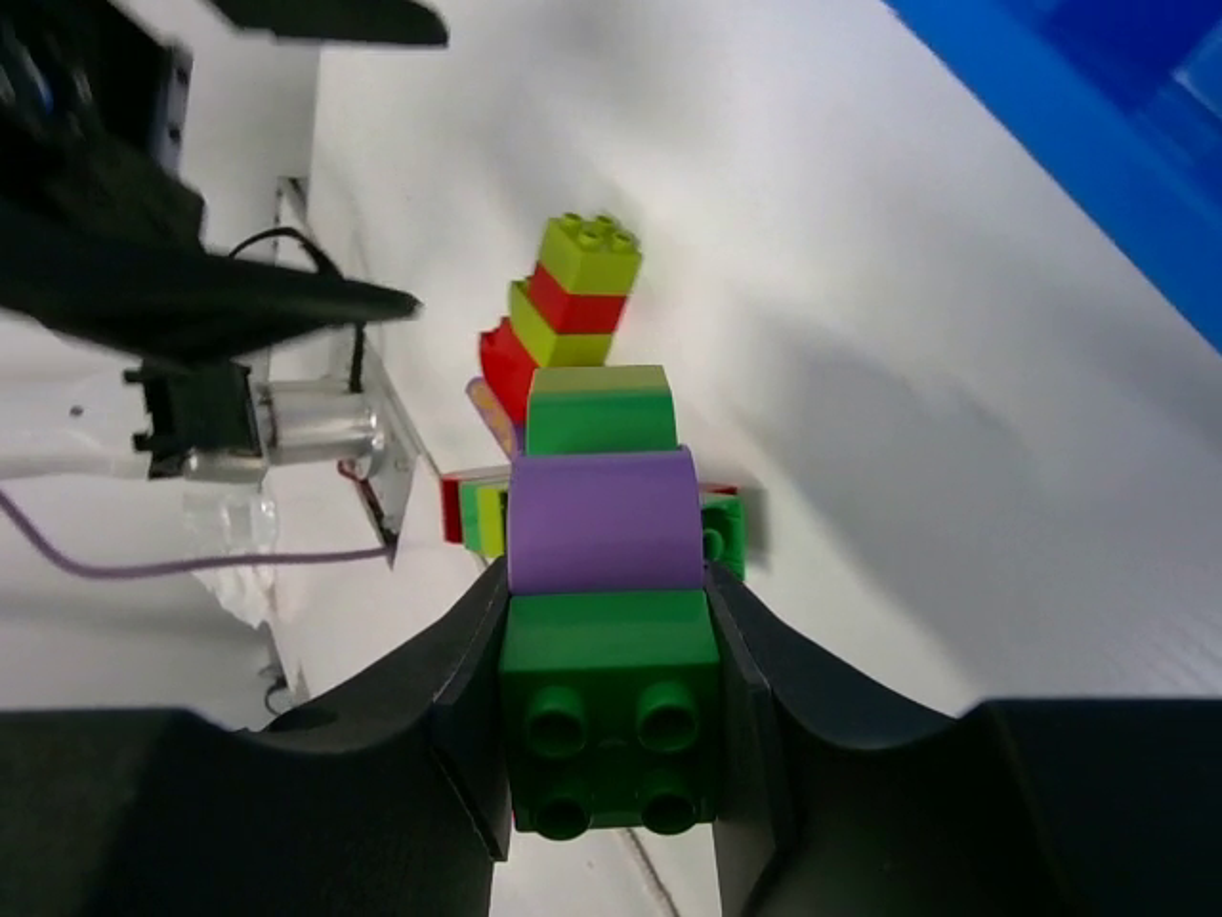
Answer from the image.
Suppose we store range-from-camera for the purple brick at 600,524 and the lime brick at 592,256. Which gets the maximum of the two ranges, the lime brick at 592,256 or the purple brick at 600,524?
The lime brick
A graduated filter darkens the photo progressively toward its top edge. Which of the purple brick at 600,524 or the lime brick at 592,256 gets darkened more?
The lime brick
